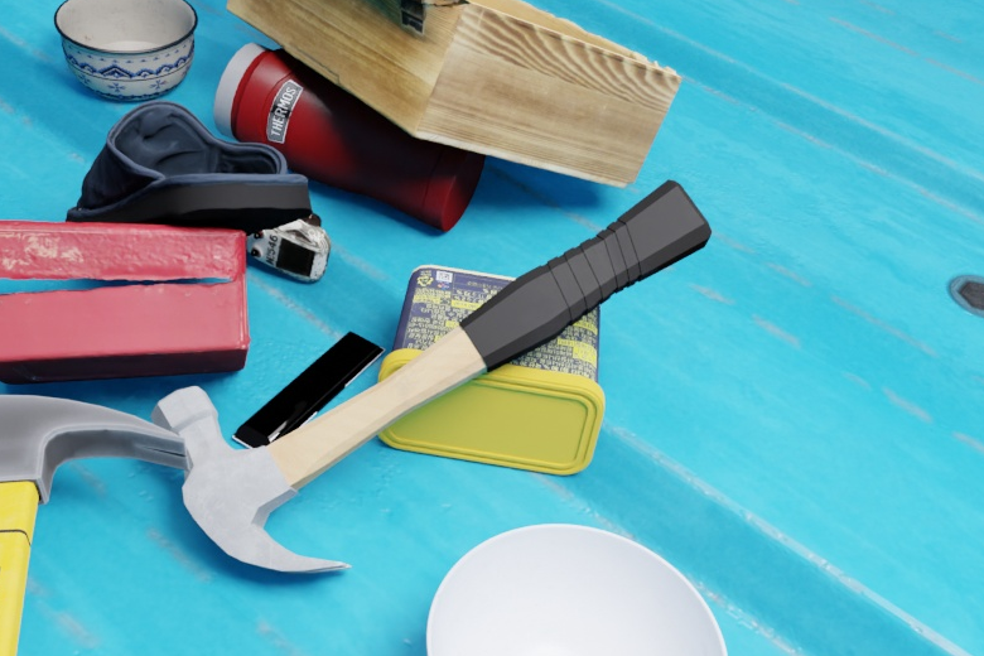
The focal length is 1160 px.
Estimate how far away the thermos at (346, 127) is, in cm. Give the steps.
Edge pixels: (221, 75), (468, 206)
Real size across the view: about 21.7 cm
Apparent size = sqrt((468 - 221)^2 + (206 - 75)^2) = 280 px
Distance from the camera = focal length * real size / apparent size = 1160 * 21.7 / 280 = 89.9 cm
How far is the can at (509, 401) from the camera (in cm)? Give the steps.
Edge pixels: (379, 370), (598, 370)
Real size across the view: about 13.9 cm
Apparent size = 598 - 379 = 219 px
Distance from the camera = focal length * real size / apparent size = 1160 * 13.9 / 219 = 73.6 cm
